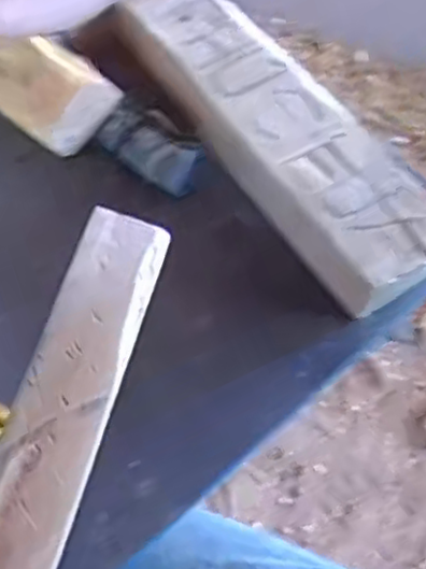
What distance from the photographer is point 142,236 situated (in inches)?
14.49

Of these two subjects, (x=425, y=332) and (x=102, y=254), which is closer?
(x=102, y=254)

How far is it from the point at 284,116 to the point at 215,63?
5.9 cm

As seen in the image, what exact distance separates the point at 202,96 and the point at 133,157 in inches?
2.32

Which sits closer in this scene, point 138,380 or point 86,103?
point 138,380

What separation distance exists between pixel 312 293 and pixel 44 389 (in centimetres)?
18.1

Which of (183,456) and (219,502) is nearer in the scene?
(183,456)

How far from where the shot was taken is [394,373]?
1217 mm

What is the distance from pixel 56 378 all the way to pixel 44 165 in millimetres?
192

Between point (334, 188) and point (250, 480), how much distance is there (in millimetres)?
776

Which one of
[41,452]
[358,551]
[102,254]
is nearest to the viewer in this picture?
[41,452]

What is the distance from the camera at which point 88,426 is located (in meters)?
0.322

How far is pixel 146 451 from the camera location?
388 millimetres

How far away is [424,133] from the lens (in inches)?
60.60

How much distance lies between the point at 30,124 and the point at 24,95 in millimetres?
18

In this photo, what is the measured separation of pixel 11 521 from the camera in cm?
29.6

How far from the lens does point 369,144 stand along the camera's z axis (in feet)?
1.500

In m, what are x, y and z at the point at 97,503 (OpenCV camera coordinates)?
(-0.057, 0.108, 0.369)

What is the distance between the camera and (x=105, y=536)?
35.8 centimetres

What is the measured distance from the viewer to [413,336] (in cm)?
128.7

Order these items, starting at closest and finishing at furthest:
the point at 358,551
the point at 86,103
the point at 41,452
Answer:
the point at 41,452 → the point at 86,103 → the point at 358,551

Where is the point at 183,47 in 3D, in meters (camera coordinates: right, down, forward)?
(-0.019, -0.152, 0.489)

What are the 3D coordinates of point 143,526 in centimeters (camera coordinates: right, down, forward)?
(-3.3, 11.6, 36.1)
